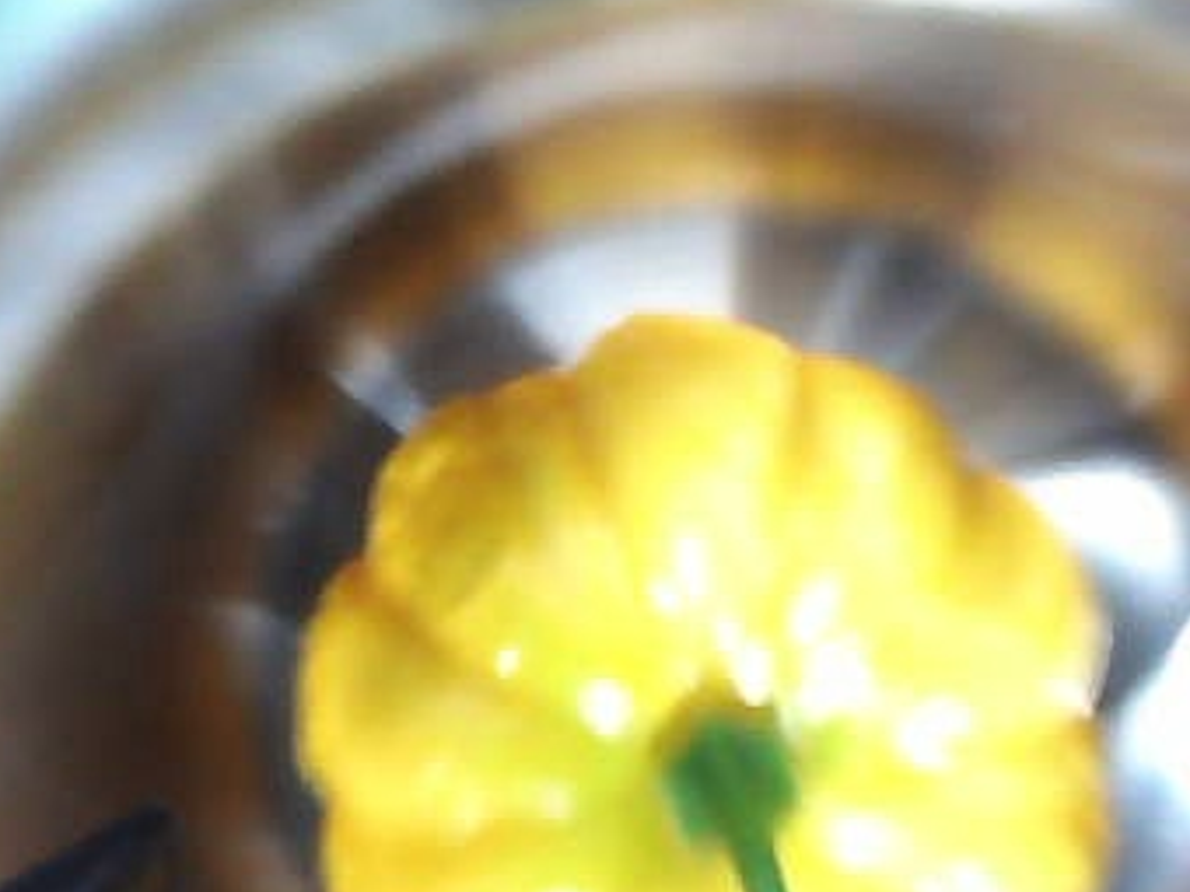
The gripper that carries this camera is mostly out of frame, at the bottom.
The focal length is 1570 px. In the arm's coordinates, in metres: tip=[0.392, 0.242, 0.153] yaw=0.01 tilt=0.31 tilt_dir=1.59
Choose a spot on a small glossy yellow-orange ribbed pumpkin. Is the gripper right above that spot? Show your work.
Small glossy yellow-orange ribbed pumpkin: at (712, 718)
Spot straight below the gripper: (727, 810)
Error right in the image ≈ -0.002 m
Error up in the image ≈ 0.008 m
Image right, in the arm's axes = (cos(yaw), sin(yaw)) = (cos(0.01), sin(0.01)) = (1.000, 0.010)
Image up, in the arm's axes = (-sin(yaw), cos(yaw)) = (-0.010, 1.000)
Move = error right × image right + error up × image up = -0.002 × (1.000, 0.010) + 0.008 × (-0.010, 1.000) = (-0.002, 0.008) m
New position = tip + move = (0.392, 0.242) + (-0.002, 0.008) = (0.390, 0.250) m
Distance to move = √((-0.002)² + 0.008²) = 0.008 m
Lined up (within 0.02 m)? 0.008 < 0.02, so yes
